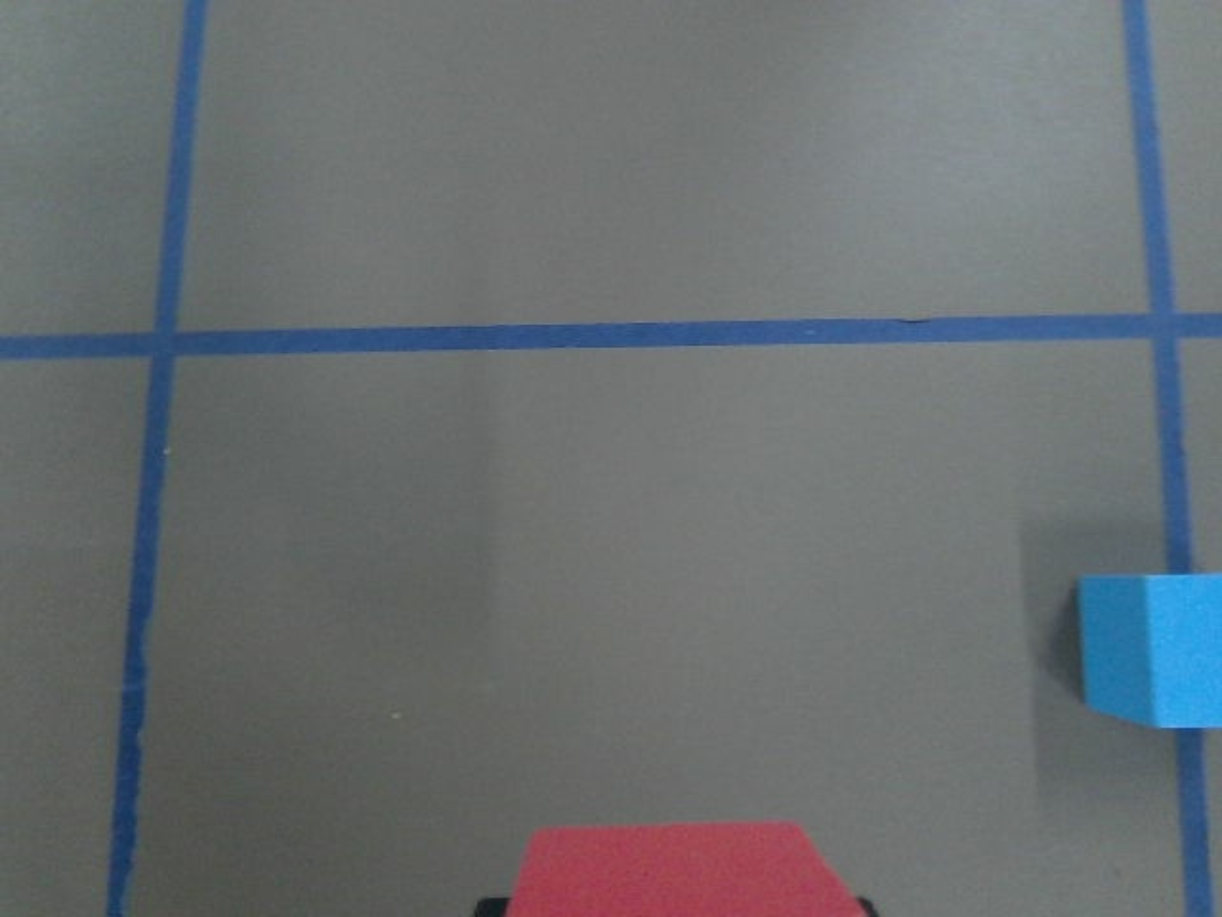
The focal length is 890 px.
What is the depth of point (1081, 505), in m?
0.34
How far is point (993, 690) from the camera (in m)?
0.33
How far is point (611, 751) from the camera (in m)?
0.34
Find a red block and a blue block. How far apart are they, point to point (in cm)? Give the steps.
Red block: pixel (753, 868), depth: about 15.4 cm
Blue block: pixel (1152, 629), depth: about 30.4 cm
Difference across the image: about 16.2 cm
Depth difference = 30.4 - 15.4 = 15.0 cm
Straight-line distance = sqrt(difference across the image^2 + depth difference^2) = sqrt(16.2^2 + 15.0^2) = 22.1 cm
